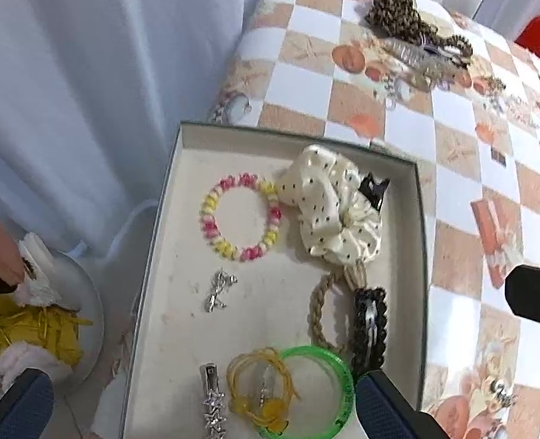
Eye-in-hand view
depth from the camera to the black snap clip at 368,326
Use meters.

0.261

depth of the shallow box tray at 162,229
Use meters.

0.272

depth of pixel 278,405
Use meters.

0.224

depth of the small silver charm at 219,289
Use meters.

0.271

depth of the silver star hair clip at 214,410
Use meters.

0.237

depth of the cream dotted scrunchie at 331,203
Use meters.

0.258

